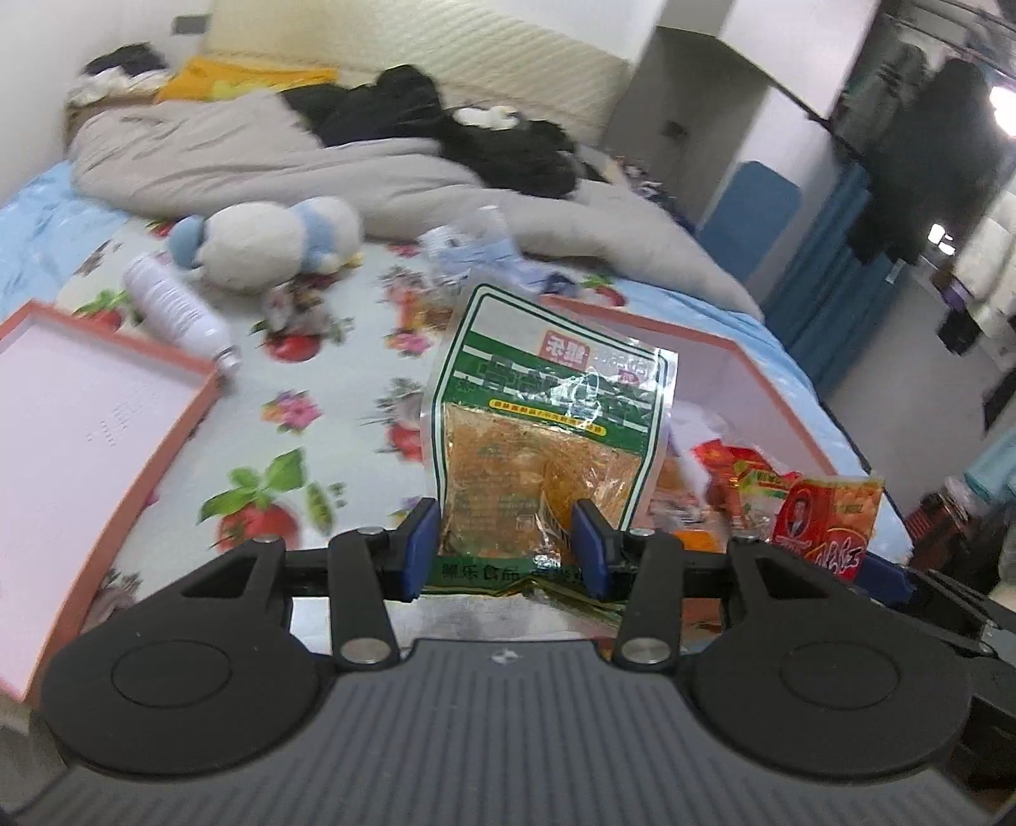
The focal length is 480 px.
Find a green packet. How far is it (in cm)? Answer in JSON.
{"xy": [545, 408], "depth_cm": 19.6}
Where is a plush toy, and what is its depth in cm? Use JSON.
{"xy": [255, 244], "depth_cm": 45.7}
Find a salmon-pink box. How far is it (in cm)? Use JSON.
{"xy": [100, 408], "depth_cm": 32.7}
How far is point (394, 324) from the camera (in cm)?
58.0
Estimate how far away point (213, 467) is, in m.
0.34
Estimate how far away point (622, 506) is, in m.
0.18
